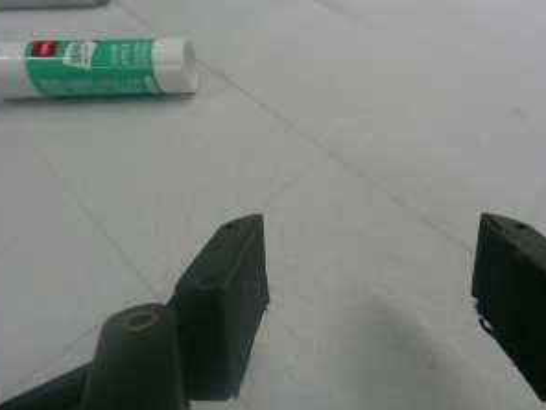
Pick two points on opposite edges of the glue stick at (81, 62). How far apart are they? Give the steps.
Real size ≈ 2.3 cm
Opposite edges: (81, 41), (82, 95)
Size in pixels = sqrt((82 - 81)^2 + (95 - 41)^2) = 54 px
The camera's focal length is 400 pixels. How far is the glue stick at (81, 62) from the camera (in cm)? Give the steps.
Depth = focal length * real size / size in pixels = 400 * 2.3 / 54 = 17.0 cm
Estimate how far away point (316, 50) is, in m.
0.225
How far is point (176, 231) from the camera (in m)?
0.154
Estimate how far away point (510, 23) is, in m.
0.247
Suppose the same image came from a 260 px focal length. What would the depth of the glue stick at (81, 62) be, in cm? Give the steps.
Depth = focal length * real size / size in pixels = 260 * 2.3 / 54 = 11.1 cm
